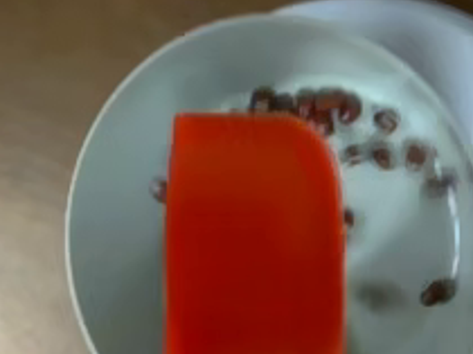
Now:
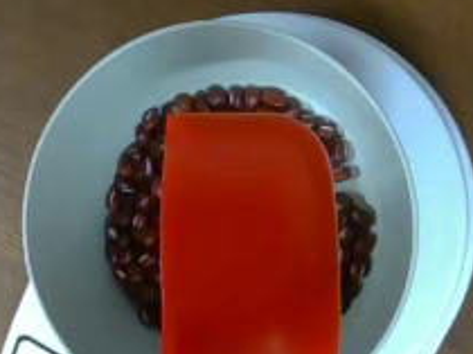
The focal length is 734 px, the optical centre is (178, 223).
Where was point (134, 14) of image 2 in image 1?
[198, 17]
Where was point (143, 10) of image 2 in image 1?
[207, 12]
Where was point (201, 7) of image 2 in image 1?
[268, 2]
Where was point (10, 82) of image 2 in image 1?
[82, 102]
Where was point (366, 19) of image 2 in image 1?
out of view
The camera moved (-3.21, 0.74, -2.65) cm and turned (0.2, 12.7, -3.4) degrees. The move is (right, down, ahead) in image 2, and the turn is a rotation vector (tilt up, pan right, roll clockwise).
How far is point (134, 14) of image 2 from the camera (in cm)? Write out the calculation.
Same point in image 1: (198, 17)
Lens distortion: small
Corrected for the turn = (198, 17) rotated by (-0.2, -12.7, 3.4) degrees = (46, 13)
Parallax in x = 46 - 134 = -88 px
Pixels from centre = 46 - 178 = -132 px
Depth = (focal length · move right - pixels from centre · move ahead) / parallax = (734 · (-3.21) - (-132) · (-2.65)) / (-88) = (-2356.14 - 349.8) / (-88) = -2705.94 / (-88) = 30.7 cm
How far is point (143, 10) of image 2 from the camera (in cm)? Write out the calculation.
Same point in image 1: (207, 12)
Lens distortion: small
Corrected for the turn = (207, 12) rotated by (-0.2, -12.7, 3.4) degrees = (56, 9)
Parallax in x = 56 - 143 = -87 px
Pixels from centre = 56 - 178 = -122 px
Depth = (focal length · move right - pixels from centre · move ahead) / parallax = (734 · (-3.21) - (-122) · (-2.65)) / (-87) = (-2356.14 - 323.3) / (-87) = -2679.44 / (-87) = 30.8 cm
